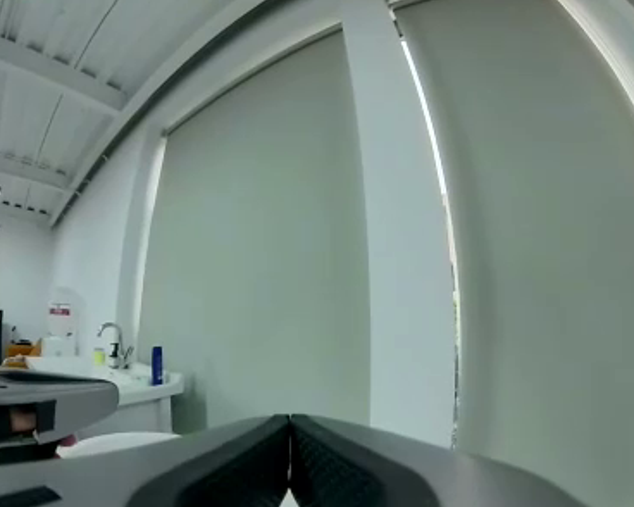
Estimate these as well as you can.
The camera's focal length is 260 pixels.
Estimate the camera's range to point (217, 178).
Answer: 1.38 m
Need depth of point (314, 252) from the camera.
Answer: 0.97 m
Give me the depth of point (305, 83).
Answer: 1.24 m
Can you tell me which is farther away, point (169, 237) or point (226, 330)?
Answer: Point (169, 237)
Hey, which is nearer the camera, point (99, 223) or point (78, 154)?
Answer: Point (99, 223)
